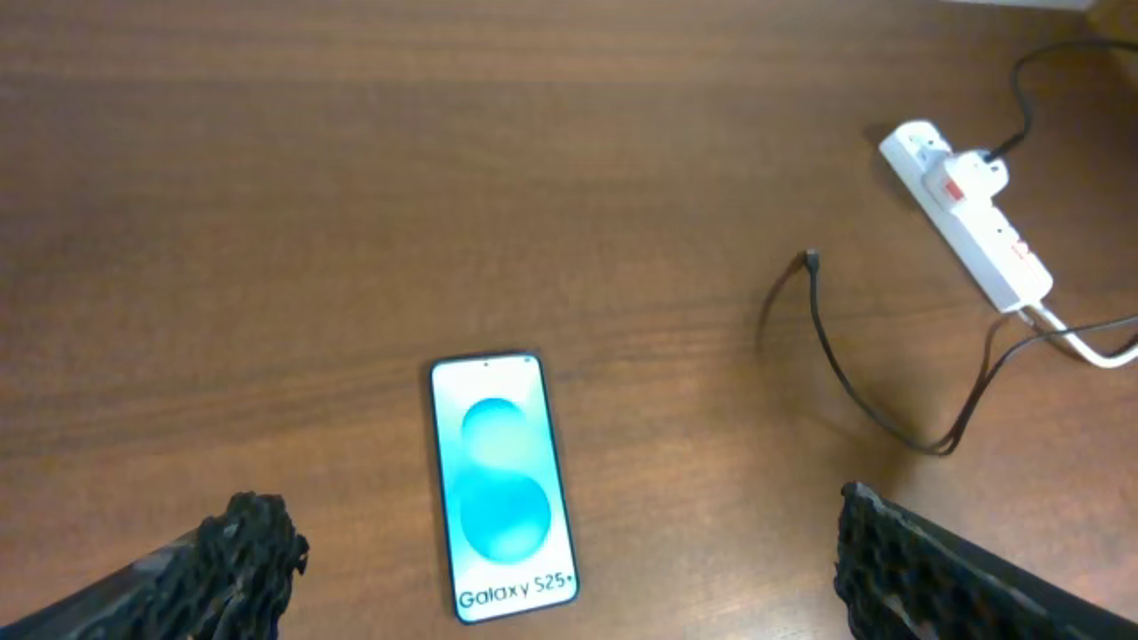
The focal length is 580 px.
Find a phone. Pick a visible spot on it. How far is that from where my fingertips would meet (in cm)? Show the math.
Where the fingertips would meet: at (564, 525), depth: about 9.5 cm
Phone: at (500, 473), depth: about 36.1 cm
Ahead = object depth - fingertip depth = 36.1 - 9.5 = 26.6 cm
Right of the fingertips: about -4.3 cm
Down from the fingertips: about 6.2 cm
Distance = sqrt(ahead^2 + right^2 + down^2) = sqrt(26.6^2 + (-4.3)^2 + 6.2^2) = 27.6 cm
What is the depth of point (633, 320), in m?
0.437
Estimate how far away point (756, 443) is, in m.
0.422
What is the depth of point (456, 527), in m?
0.344
